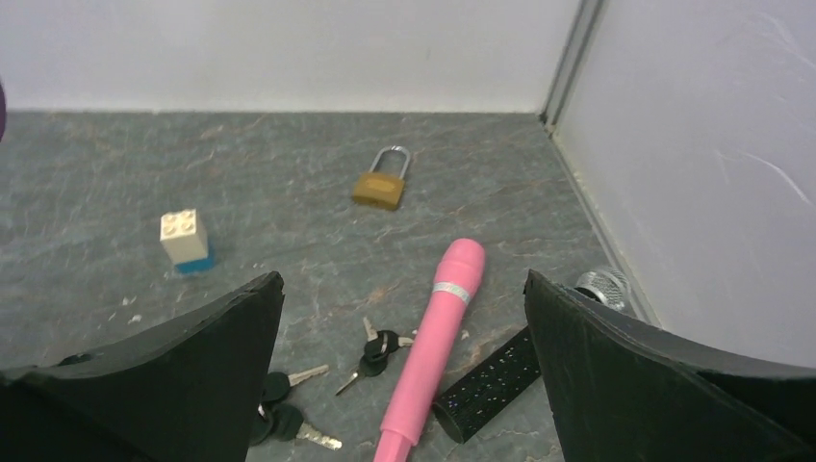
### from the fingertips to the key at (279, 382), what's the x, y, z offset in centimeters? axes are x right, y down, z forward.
(-10.6, 11.0, 20.1)

